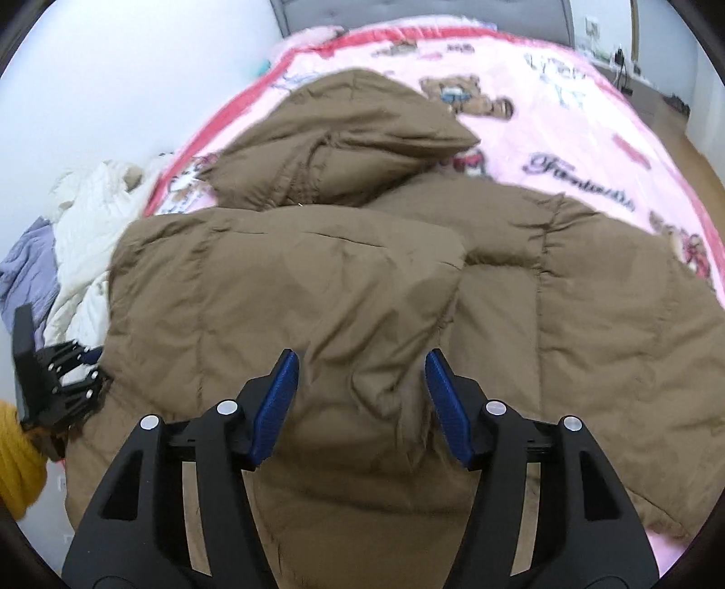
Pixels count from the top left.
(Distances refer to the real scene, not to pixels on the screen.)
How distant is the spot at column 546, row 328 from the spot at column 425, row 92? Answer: 48.7 cm
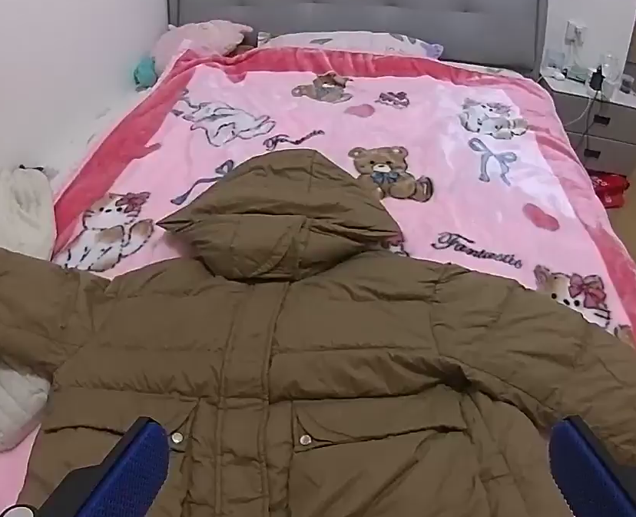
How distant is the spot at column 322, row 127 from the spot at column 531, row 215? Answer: 56.1 cm
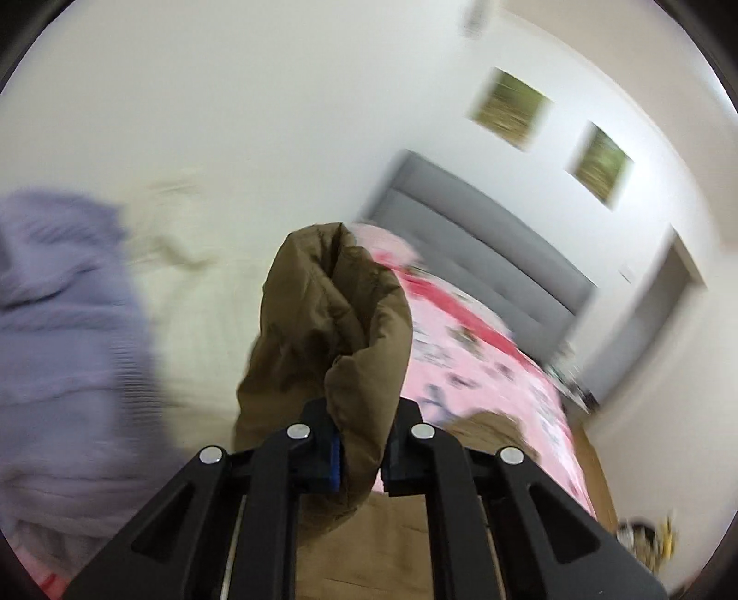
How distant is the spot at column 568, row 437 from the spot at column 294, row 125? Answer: 147.1 cm
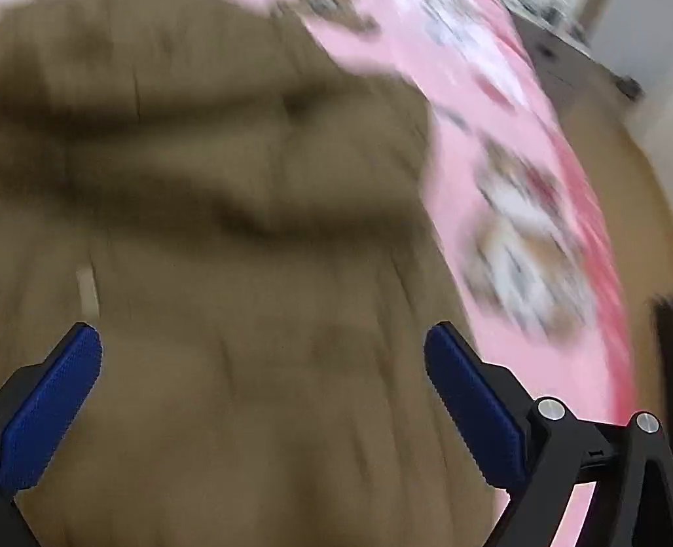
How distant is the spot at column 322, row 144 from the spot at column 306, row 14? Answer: 43.4 cm
